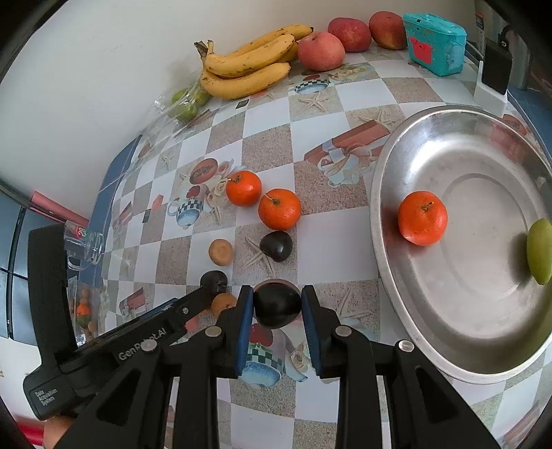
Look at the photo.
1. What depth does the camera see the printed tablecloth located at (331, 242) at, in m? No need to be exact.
About 0.17 m
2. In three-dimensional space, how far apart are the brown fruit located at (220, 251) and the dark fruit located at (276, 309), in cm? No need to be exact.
About 10 cm
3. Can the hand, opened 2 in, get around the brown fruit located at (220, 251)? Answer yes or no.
Yes
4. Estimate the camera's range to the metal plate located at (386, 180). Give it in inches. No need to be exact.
About 5 in
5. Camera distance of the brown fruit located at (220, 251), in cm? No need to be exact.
About 19 cm
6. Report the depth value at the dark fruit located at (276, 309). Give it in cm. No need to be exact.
About 11 cm
